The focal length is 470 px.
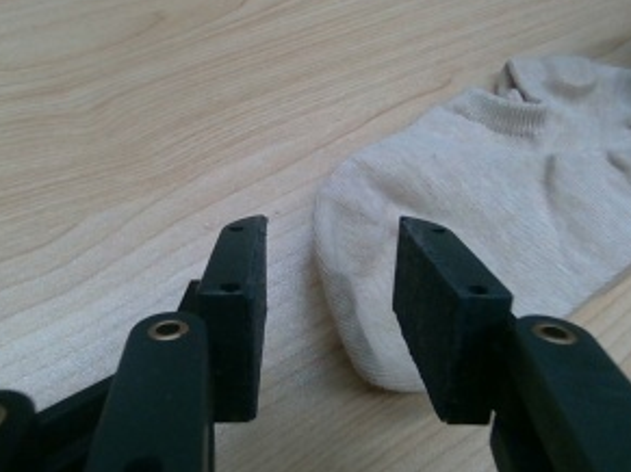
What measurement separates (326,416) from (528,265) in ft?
0.271

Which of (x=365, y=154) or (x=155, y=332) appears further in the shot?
(x=365, y=154)

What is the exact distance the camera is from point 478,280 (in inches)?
3.03

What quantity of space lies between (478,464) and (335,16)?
0.625 ft

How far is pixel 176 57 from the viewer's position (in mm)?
193

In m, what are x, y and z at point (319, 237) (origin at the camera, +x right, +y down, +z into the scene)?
(0.001, 0.000, 0.128)

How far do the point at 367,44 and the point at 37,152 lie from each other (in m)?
0.143

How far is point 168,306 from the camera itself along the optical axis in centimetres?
13.6

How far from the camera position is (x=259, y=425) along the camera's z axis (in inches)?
4.82

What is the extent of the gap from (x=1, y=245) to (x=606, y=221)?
0.201 m

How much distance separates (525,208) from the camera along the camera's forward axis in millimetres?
167

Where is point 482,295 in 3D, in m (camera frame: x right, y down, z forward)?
(0.025, 0.009, 0.073)

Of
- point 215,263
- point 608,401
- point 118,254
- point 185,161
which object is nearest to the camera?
point 608,401

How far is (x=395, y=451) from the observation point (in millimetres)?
123

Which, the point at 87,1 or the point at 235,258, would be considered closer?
the point at 235,258

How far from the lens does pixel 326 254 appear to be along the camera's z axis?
12.6 cm

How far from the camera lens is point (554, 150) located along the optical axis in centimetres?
18.0

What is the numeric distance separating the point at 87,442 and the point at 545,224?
15.5 cm

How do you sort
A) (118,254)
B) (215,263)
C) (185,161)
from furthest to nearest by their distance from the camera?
(185,161) → (118,254) → (215,263)

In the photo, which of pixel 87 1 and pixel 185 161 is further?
pixel 87 1

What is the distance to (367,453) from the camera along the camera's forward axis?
122 millimetres

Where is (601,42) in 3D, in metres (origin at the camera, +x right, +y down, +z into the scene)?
(0.134, -0.091, 0.227)

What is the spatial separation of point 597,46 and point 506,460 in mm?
224
